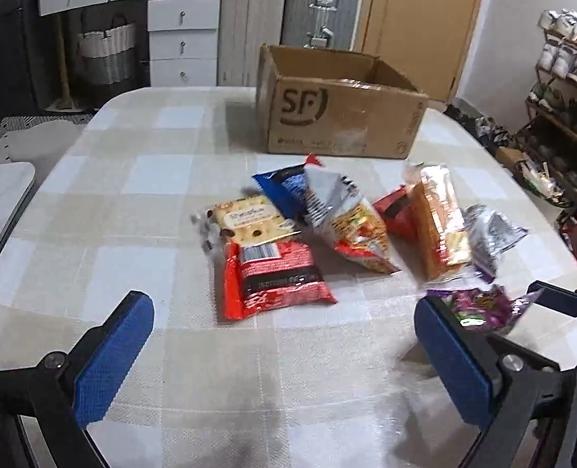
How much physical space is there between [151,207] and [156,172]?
0.244ft

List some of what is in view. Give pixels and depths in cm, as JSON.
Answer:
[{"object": "woven basket", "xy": [108, 49], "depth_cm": 136.8}, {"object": "silver suitcase", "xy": [319, 11], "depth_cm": 139.0}]

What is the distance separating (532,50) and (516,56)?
0.190 meters

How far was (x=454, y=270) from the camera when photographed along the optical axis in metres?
0.293

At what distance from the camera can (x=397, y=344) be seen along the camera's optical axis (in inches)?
10.03

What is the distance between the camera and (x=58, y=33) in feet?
4.119

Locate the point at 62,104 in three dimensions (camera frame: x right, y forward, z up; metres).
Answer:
(-1.504, 1.580, 0.826)

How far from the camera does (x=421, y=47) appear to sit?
2156mm

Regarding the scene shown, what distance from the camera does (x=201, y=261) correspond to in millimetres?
302

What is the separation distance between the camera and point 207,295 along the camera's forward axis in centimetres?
27.5

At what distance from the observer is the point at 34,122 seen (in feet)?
4.687

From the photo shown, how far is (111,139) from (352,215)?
406 mm

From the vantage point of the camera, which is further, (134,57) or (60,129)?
(134,57)

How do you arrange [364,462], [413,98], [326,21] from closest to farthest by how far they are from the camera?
[364,462]
[413,98]
[326,21]

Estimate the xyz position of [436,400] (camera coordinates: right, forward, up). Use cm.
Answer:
(11.8, 21.1, -13.7)

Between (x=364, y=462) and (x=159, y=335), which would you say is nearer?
(x=364, y=462)

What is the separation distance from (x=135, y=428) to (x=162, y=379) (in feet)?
0.152

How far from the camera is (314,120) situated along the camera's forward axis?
440 millimetres
